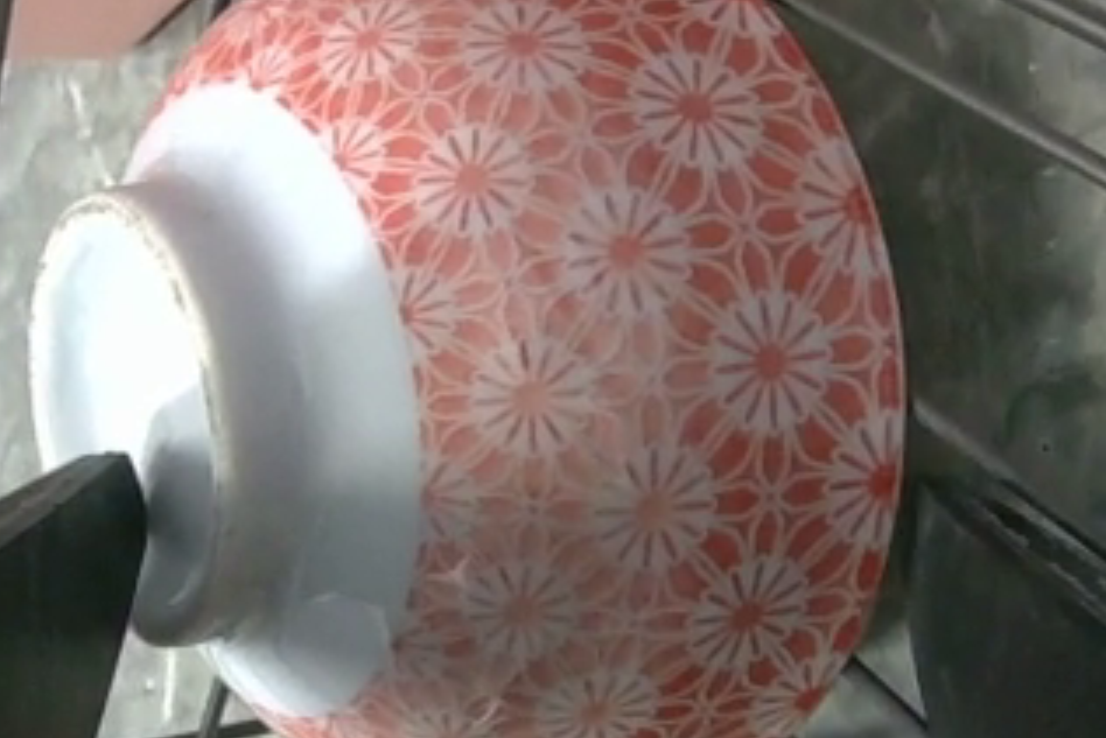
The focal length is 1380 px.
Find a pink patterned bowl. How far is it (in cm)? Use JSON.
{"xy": [477, 316], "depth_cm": 12.2}
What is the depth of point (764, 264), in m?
0.127
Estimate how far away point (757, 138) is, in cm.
13.0
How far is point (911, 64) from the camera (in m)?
0.162
